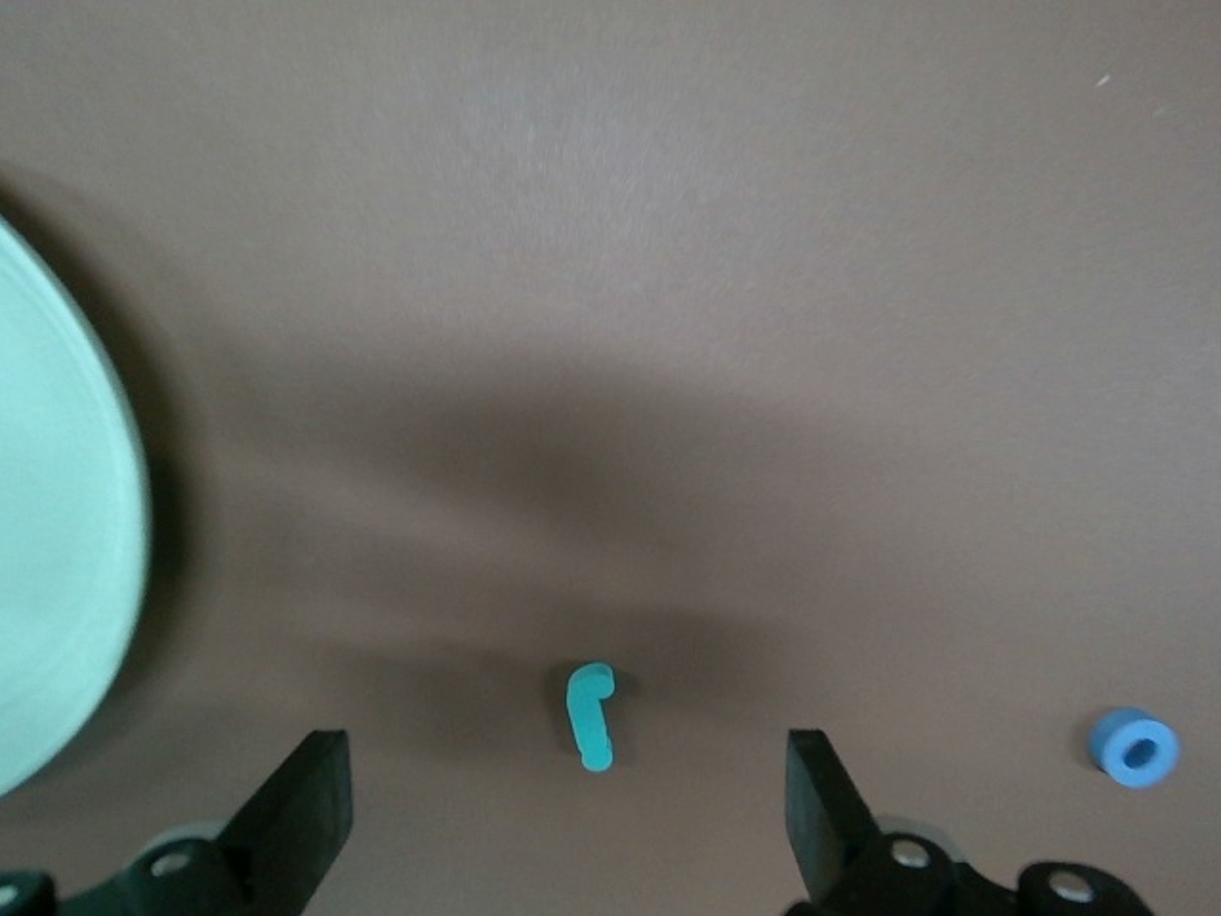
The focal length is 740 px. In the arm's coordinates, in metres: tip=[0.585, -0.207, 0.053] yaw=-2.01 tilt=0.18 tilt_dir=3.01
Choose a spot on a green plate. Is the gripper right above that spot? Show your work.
Green plate: at (73, 491)
Where the gripper would land: (571, 618)
Gap right in the image: about -0.134 m
Gap up in the image: about 0.046 m
Image right, in the arm's axes = (cos(yaw), sin(yaw)) = (cos(-2.01), sin(-2.01)) = (-0.425, -0.905)
Image up, in the arm's axes = (-sin(yaw), cos(yaw)) = (0.905, -0.425)
Move = gap right * image right + gap up * image up = -0.134 * (-0.425, -0.905) + 0.046 * (0.905, -0.425) = (0.099, 0.102) m
Goal = tip + move = (0.585, -0.207) + (0.099, 0.102) = (0.684, -0.105) m
Length of the move = sqrt(0.099^2 + 0.102^2) = 0.142 m
Lined up (within 0.02 m)? 0.142 >= 0.02, so no
